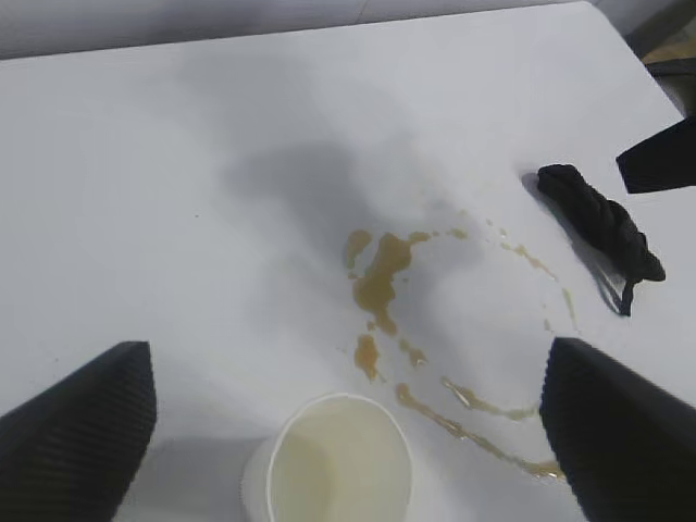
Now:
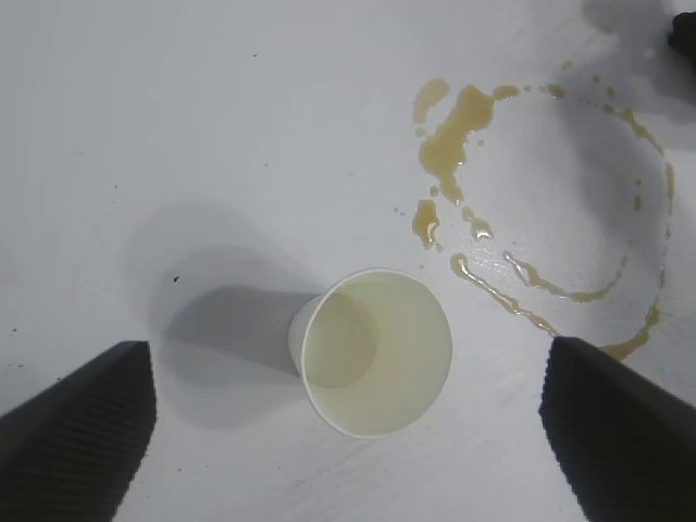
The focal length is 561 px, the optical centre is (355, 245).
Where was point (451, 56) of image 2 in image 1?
[369, 209]
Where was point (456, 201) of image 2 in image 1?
[391, 334]
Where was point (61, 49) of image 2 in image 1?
[9, 221]
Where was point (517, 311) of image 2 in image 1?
[462, 435]
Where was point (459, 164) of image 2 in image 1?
[390, 301]
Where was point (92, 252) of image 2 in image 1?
hidden
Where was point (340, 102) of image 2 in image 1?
[277, 253]
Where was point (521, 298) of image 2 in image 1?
[464, 421]
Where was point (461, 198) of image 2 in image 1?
[396, 330]
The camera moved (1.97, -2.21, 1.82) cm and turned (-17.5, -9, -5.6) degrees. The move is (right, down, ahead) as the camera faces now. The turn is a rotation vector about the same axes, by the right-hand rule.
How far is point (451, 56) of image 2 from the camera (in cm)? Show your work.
Match in image 1: (369, 209)
Lens distortion: small
Without the rotation = (369, 209) rotated by (17.5, 9, 5.6) degrees = (476, 32)
Disparity in x = 476 - 451 = 25 px
Pixels from centre = 476 - 355 = 121 px
Depth = (focal length · move right - pixels from centre · move ahead) / disparity = (561 · 1.97 - 121 · 1.82) / 25 = (1105.17 - 220.22) / 25 = 884.95 / 25 = 35.4 cm
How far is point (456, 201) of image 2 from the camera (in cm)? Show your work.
Match in image 1: (391, 334)
Lens distortion: small
Without the rotation = (391, 334) rotated by (17.5, 9, 5.6) degrees = (481, 169)
Disparity in y = 169 - 201 = -32 px
Pixels from centre = 169 - 245 = -76 px
Depth = (focal length · move down - pixels from centre · move ahead) / disparity = (561 · (-2.21) - (-76) · 1.82) / (-32) = (-1239.81 - (-138.32)) / (-32) = -1101.49 / (-32) = 34.4 cm
